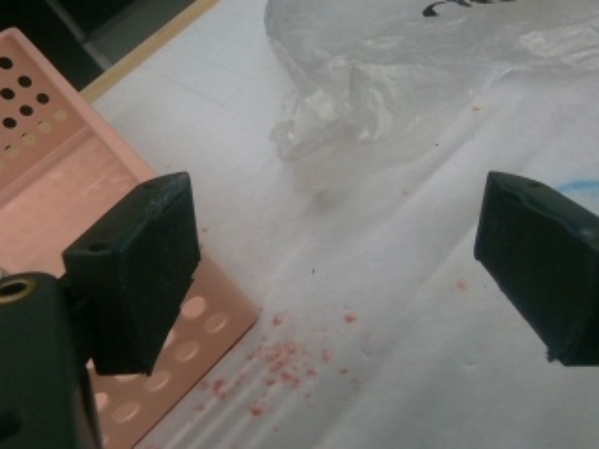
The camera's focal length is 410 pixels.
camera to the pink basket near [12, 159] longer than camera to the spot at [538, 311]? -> yes
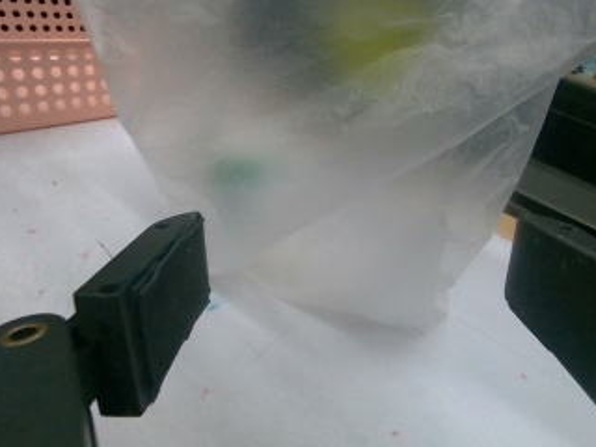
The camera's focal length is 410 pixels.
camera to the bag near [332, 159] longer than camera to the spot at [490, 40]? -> yes
